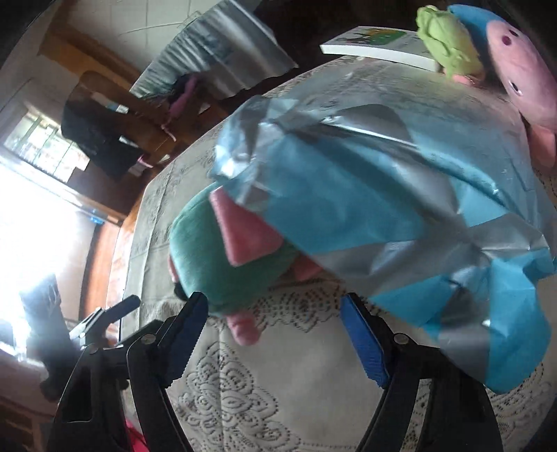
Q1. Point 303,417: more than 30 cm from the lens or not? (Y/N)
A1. N

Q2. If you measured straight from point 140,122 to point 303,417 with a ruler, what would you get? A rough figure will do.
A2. 117 cm

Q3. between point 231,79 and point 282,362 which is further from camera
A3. Point 231,79

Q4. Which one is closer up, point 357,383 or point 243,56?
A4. Point 357,383

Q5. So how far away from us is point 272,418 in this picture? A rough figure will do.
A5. 14 cm

